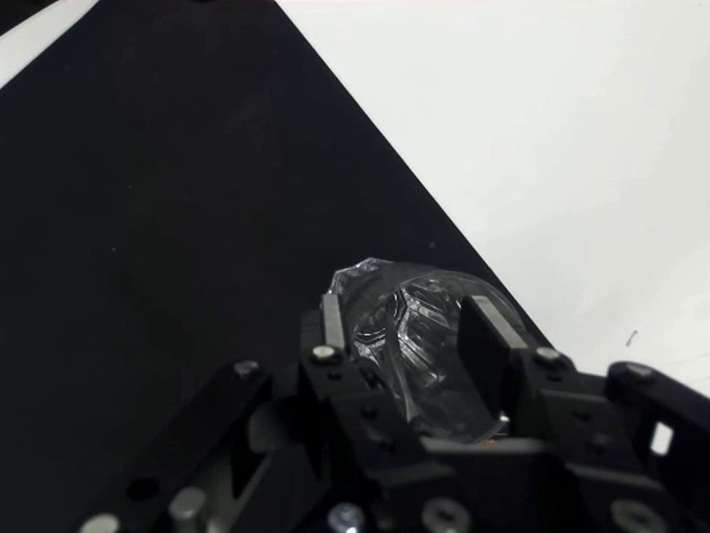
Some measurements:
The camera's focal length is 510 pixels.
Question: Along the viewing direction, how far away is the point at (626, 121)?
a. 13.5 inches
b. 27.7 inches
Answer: a. 13.5 inches

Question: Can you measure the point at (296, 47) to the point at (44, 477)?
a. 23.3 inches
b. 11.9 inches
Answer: b. 11.9 inches

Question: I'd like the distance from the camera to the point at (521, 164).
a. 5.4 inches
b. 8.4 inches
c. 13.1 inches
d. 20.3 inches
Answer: c. 13.1 inches

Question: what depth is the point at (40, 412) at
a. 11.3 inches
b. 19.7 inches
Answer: a. 11.3 inches

